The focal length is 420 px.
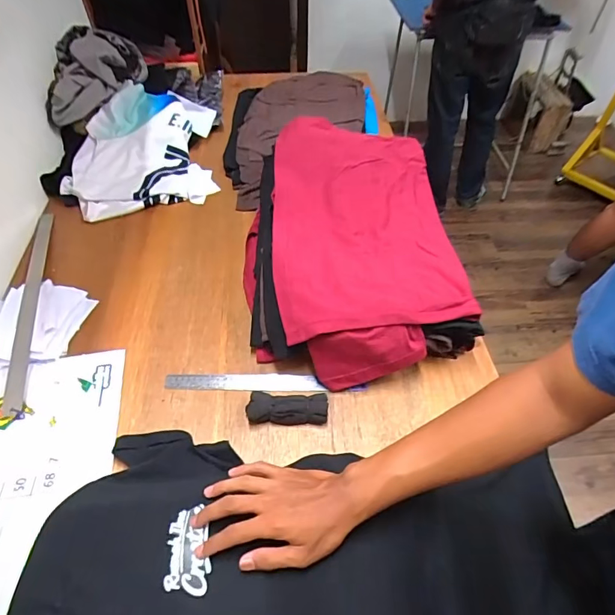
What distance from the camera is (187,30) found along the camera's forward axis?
136.4 cm

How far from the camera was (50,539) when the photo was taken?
0.473 meters

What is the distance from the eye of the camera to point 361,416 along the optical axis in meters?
0.688

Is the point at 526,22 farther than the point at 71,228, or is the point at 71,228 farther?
the point at 526,22

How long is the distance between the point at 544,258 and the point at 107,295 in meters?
2.057

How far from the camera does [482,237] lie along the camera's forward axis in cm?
219.4

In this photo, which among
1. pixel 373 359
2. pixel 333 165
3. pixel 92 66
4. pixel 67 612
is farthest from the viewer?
pixel 92 66

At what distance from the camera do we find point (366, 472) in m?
0.466

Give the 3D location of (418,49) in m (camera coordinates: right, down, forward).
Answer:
(0.543, -1.265, 2.070)

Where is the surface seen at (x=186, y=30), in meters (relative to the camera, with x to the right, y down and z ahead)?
(-0.387, -0.889, 1.356)

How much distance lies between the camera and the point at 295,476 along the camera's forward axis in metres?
0.497

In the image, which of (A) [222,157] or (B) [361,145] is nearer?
(B) [361,145]

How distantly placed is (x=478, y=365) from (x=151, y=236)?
2.303 ft

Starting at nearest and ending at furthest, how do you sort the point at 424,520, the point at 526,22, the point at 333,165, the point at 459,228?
the point at 424,520 < the point at 333,165 < the point at 526,22 < the point at 459,228

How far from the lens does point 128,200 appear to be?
3.190 ft

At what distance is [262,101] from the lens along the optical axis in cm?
121.4

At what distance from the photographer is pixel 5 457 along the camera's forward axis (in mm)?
620

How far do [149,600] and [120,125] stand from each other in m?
1.003

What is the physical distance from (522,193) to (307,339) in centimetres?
239.9

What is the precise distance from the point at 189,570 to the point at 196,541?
2.7 cm

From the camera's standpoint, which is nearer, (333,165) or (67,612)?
(67,612)

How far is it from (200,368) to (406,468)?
41.0cm

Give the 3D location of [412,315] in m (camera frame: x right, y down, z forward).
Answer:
(0.162, 0.013, 0.653)
